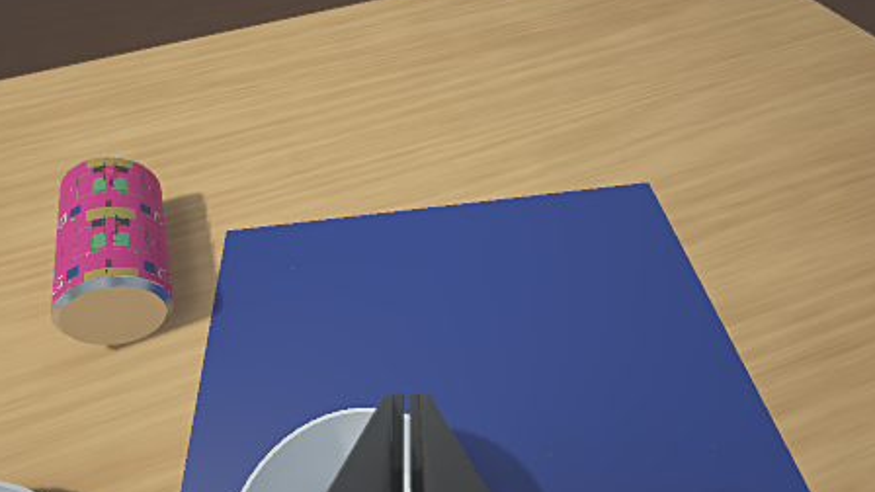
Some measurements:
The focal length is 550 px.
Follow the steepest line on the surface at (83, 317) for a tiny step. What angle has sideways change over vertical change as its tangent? 0°
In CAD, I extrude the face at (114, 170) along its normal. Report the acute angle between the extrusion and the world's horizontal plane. 63°
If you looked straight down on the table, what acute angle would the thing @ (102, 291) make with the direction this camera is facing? 19°
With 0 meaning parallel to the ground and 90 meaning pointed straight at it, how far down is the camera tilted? 52°
